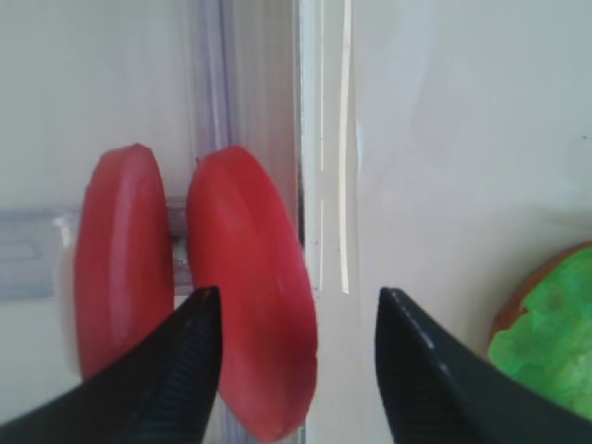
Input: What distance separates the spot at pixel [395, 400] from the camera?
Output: around 10.2 centimeters
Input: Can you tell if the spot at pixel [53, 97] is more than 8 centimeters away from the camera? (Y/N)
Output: Y
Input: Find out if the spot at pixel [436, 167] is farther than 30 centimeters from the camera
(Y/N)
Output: N
